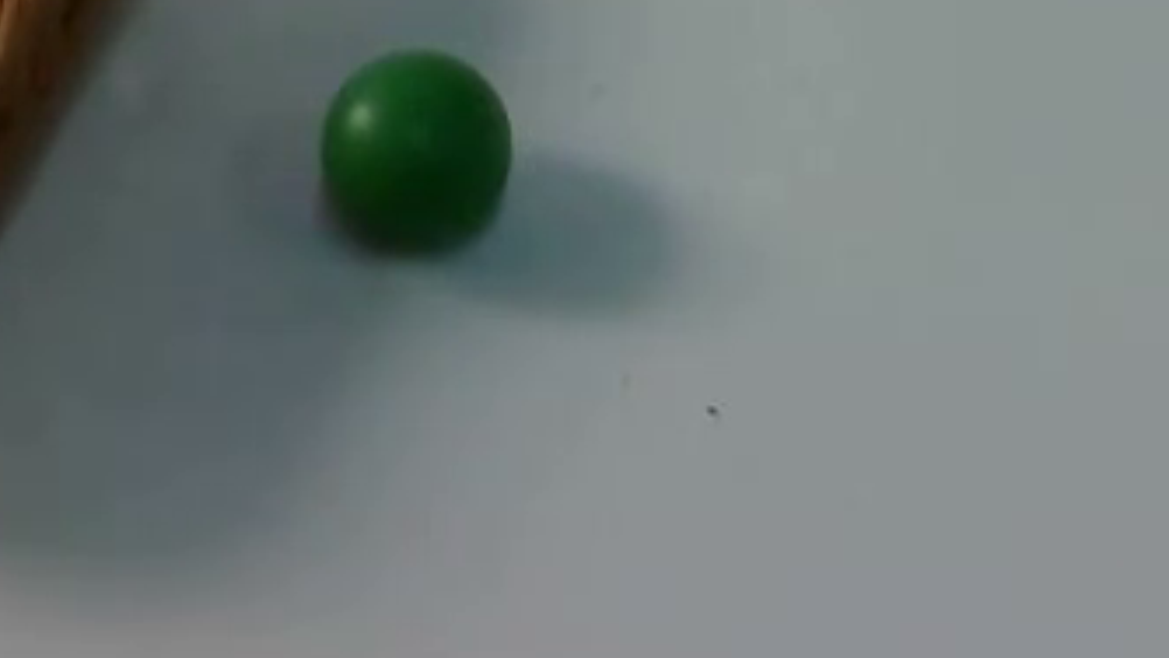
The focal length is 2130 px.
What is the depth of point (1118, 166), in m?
0.512
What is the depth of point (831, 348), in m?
0.477
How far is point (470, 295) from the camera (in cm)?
48.8
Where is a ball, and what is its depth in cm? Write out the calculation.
Location: (421, 148)
Opposite edges: (416, 50), (416, 257)
Apparent span = 257 - 50 = 207 px
Actual span ≈ 4.7 cm
Distance = focal length * actual span / apparent span = 2130 * 4.7 / 207 = 48.4 cm
